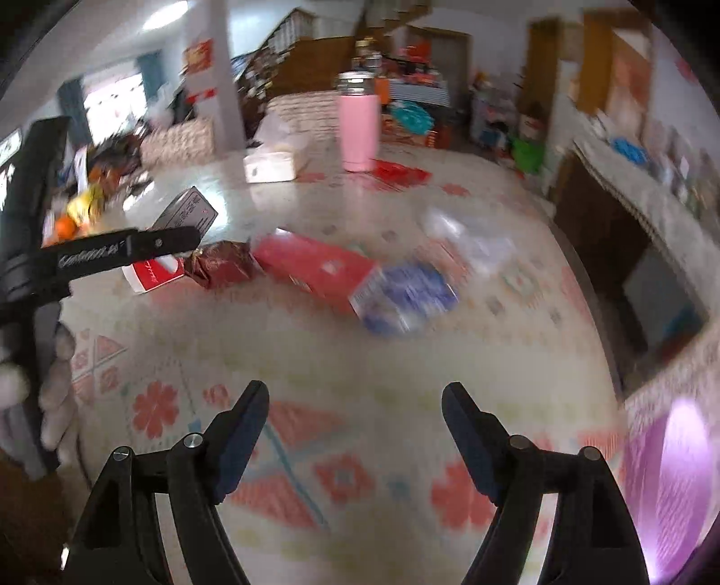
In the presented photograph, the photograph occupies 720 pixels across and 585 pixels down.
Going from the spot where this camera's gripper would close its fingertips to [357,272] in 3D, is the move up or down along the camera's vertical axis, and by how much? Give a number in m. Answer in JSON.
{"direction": "up", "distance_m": 0.065}

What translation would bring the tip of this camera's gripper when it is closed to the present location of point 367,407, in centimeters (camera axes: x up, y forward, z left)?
(-3.1, 5.5, -0.7)

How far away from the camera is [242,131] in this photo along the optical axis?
8.120 ft

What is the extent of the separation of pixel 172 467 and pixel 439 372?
0.184 meters

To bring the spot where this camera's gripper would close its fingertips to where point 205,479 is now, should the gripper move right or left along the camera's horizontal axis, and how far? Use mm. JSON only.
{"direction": "left", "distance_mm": 42}

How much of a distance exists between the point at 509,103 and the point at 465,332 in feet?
13.217

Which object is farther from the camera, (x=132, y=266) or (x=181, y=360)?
(x=132, y=266)

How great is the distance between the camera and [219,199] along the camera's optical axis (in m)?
0.417

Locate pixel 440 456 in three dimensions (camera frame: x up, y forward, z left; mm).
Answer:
(-96, 157, -56)

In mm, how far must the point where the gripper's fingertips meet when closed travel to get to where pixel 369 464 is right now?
68

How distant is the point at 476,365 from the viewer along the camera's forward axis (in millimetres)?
201

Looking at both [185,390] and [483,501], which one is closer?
[483,501]

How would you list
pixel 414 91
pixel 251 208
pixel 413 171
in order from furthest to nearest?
pixel 414 91, pixel 413 171, pixel 251 208

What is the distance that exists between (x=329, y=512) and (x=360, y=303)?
0.146 m

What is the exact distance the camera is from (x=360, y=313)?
210mm

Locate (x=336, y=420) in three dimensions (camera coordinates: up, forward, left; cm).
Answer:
(-7.5, 17.8, 1.3)

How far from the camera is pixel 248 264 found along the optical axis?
0.831 ft

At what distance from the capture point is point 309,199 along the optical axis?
386 mm

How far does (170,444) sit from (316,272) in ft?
0.597

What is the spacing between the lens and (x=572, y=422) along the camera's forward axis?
0.158 m

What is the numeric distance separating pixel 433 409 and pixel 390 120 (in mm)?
2624

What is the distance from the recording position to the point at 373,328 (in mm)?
221

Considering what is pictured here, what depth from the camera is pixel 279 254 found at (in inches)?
9.75

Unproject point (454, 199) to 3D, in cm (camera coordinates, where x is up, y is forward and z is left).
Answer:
(17.1, 38.2, -15.2)

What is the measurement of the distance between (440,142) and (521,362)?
10.431ft

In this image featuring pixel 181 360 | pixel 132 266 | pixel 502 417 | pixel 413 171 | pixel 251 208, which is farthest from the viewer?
pixel 413 171

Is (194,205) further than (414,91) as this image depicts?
No
